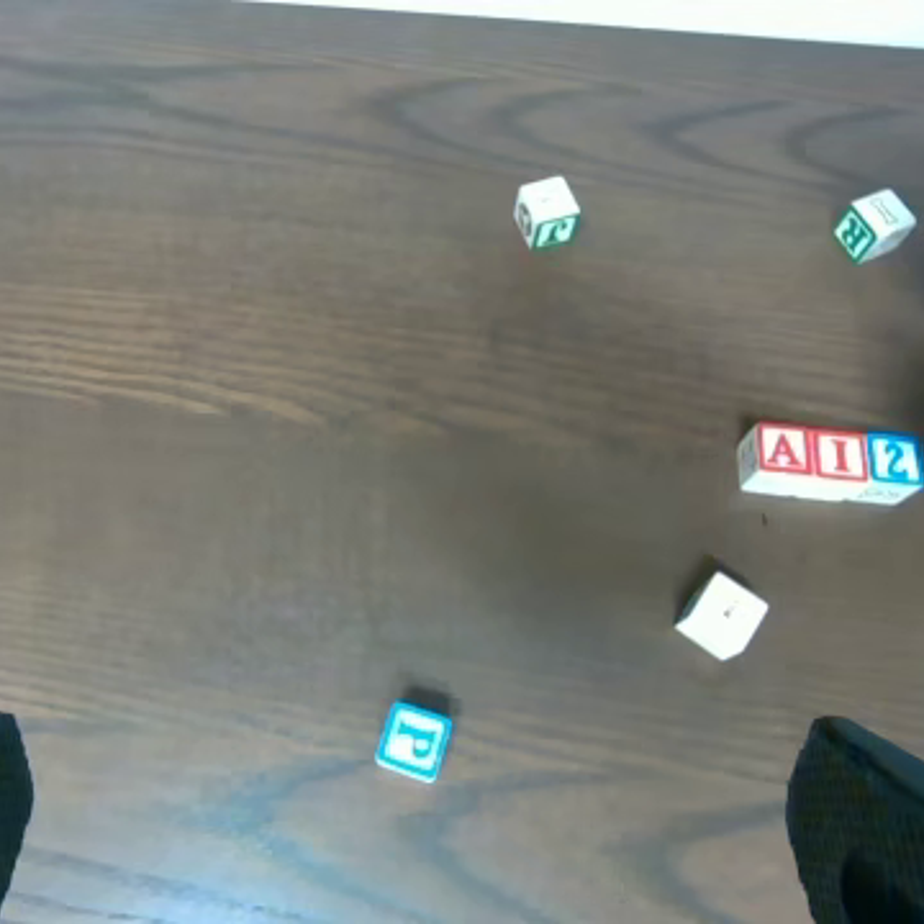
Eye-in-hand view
**Where does the block at (x=722, y=614) sit laterally compared with the fingertips? Round it.**
16 centimeters to the right

**Distance of the block at (x=722, y=614) from the lens? Round it.**
approx. 42 centimeters

